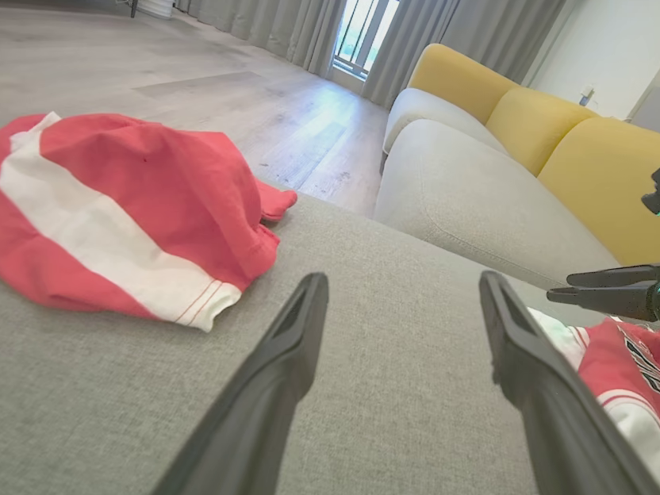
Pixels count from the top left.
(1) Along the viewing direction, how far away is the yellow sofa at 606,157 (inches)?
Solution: about 43.8 inches
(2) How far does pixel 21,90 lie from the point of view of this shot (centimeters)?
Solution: about 124.7 centimeters
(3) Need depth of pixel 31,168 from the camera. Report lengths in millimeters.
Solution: about 242 millimeters
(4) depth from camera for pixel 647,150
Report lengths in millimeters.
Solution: about 957 millimeters
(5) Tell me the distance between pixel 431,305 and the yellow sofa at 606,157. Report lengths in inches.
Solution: about 46.7 inches
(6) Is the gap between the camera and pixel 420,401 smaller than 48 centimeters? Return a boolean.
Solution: true
